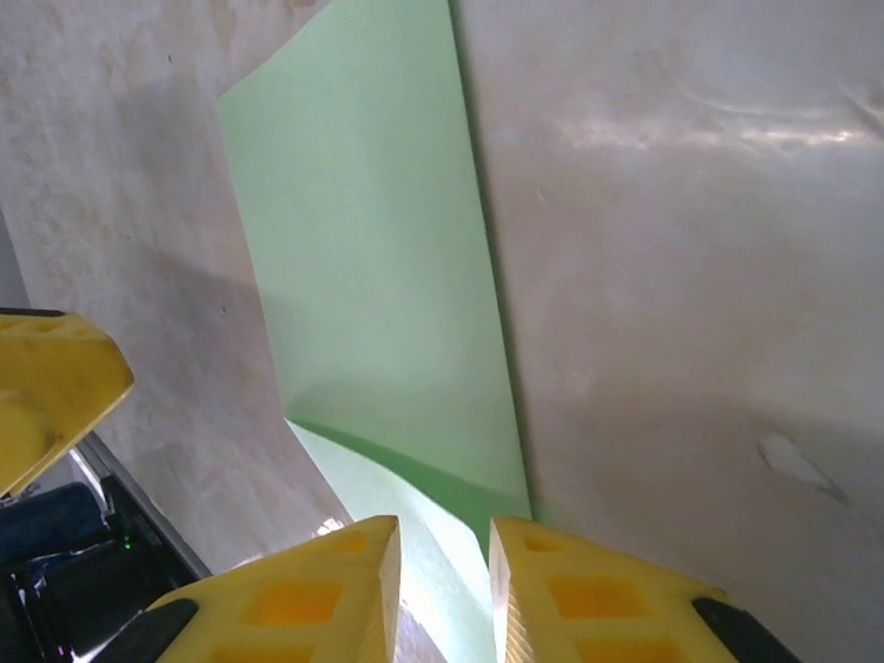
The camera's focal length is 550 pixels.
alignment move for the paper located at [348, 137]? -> 2.1 cm left and 6.0 cm up to line up with the paper located at [348, 137].
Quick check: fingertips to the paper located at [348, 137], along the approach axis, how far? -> That'd be 5.9 cm.
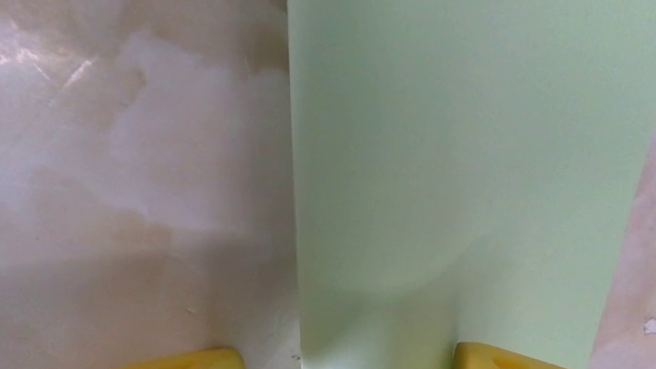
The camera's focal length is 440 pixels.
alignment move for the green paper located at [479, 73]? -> 2.6 cm right and 5.8 cm up to line up with the green paper.
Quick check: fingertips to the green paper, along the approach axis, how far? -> That'd be 1.4 cm.
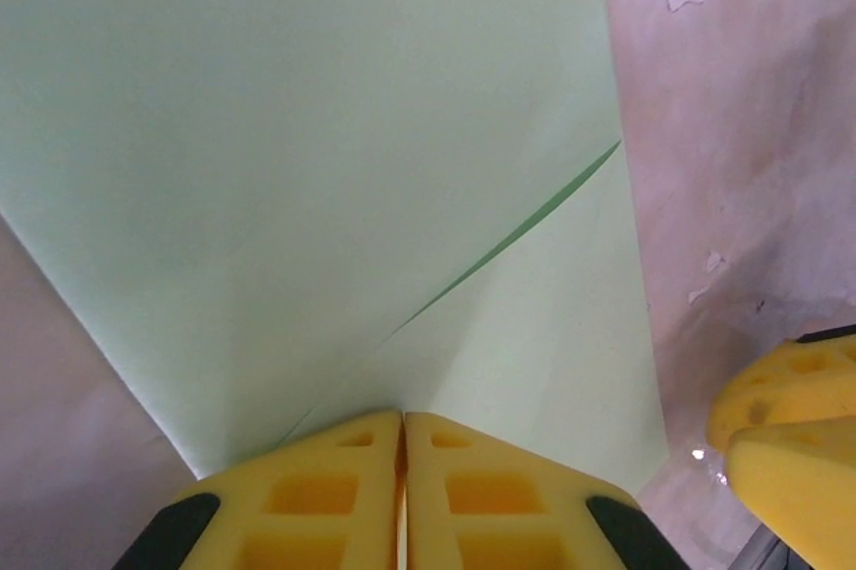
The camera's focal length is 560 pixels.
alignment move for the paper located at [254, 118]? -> 1.8 cm left and 5.5 cm up to line up with the paper located at [254, 118].
